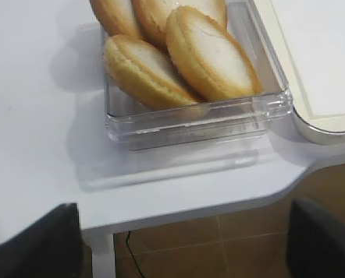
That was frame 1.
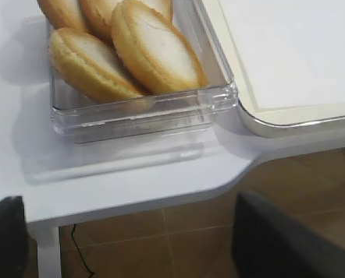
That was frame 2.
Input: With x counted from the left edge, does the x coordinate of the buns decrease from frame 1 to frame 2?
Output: Yes
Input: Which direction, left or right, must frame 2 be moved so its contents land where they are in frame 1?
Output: Right
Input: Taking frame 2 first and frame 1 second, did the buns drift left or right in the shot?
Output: Right
